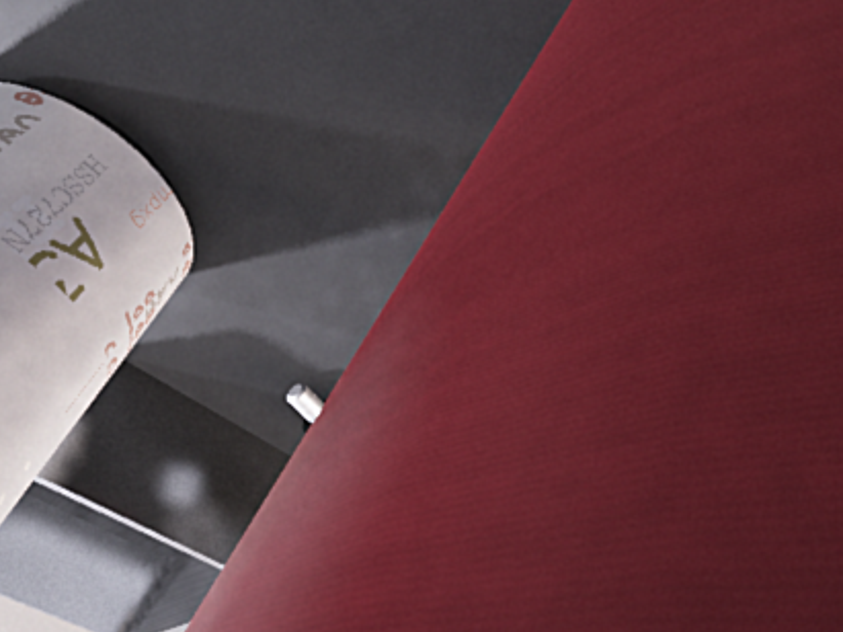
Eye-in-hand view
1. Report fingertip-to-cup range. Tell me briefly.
About 11.7 centimeters from the cup.
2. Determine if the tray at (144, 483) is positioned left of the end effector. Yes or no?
Yes.
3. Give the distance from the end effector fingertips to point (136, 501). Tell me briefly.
My estimate: 12.7 centimeters.
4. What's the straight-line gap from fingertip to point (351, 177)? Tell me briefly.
My estimate: 6.3 centimeters.
